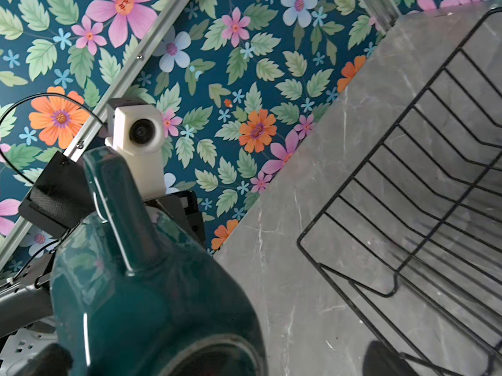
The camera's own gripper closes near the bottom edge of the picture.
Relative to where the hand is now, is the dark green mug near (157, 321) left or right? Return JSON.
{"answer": "left"}
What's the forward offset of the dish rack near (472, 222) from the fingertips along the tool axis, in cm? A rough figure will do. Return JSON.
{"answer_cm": 23}
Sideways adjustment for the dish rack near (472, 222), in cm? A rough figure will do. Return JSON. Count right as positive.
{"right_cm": 30}
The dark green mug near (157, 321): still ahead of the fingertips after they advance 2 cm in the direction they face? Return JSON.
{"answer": false}
